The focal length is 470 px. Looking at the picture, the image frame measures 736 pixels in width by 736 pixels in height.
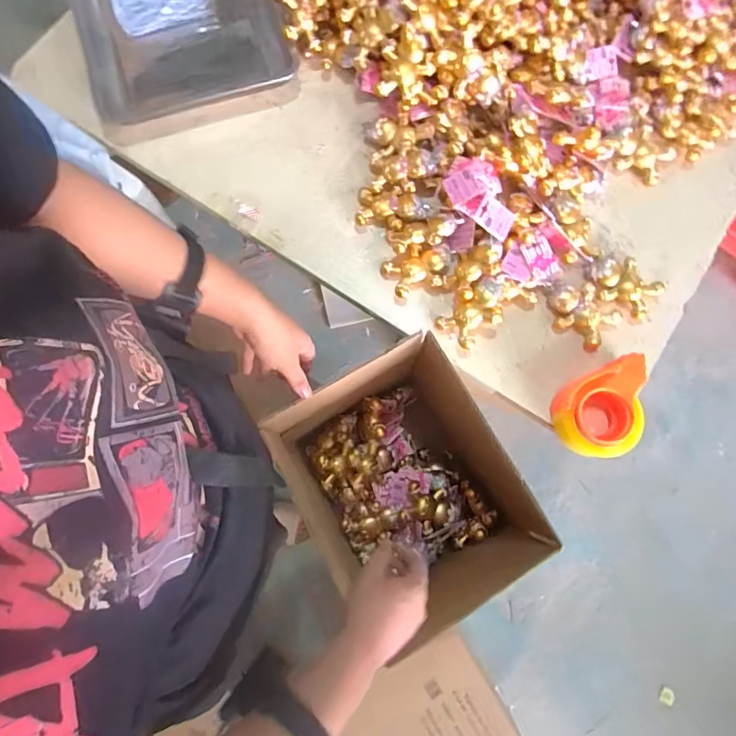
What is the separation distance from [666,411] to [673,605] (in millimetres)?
535

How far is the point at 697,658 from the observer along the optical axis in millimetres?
1221

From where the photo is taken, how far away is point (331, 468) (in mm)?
823

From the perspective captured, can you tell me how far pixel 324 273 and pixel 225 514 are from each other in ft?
1.598

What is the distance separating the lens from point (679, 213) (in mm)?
817

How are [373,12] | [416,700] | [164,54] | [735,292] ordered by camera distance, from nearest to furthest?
[373,12], [164,54], [416,700], [735,292]

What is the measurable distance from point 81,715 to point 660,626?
1509mm

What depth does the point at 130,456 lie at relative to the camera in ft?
0.859

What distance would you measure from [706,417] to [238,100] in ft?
4.896

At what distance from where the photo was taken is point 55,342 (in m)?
0.230

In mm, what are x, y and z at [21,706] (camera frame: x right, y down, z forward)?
(-128, 125, 174)

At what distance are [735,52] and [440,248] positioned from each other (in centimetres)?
59.4

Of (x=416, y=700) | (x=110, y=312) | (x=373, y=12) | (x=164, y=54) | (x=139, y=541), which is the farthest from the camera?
(x=416, y=700)

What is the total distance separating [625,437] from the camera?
0.657 m

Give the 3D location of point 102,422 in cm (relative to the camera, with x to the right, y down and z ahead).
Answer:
(-14.2, 2.9, 25.3)

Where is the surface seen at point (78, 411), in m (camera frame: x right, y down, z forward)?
(-0.145, 0.022, 0.236)

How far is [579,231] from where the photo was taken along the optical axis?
29.65 inches

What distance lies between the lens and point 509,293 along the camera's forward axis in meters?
0.735

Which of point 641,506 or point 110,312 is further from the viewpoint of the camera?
point 641,506

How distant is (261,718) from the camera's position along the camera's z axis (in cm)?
40.6

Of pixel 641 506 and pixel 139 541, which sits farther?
pixel 641 506

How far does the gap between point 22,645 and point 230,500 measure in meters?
0.197

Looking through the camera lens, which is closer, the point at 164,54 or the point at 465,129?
the point at 465,129
